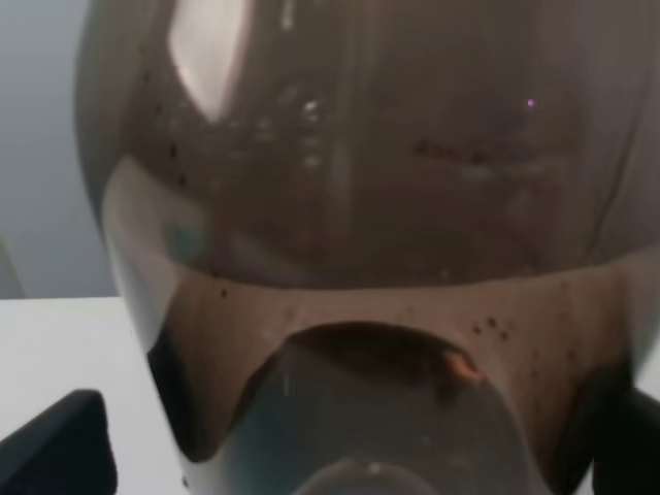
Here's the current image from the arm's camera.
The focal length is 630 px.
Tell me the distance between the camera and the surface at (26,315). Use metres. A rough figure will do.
around 0.33 m
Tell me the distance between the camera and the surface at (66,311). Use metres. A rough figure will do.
around 0.33 m
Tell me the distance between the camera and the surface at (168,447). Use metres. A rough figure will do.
around 0.26 m
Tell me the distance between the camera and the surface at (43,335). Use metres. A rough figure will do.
around 0.31 m
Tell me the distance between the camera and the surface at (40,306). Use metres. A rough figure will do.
around 0.33 m
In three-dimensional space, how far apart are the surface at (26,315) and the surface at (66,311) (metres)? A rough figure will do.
around 0.02 m
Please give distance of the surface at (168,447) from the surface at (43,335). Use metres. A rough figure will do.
around 0.10 m
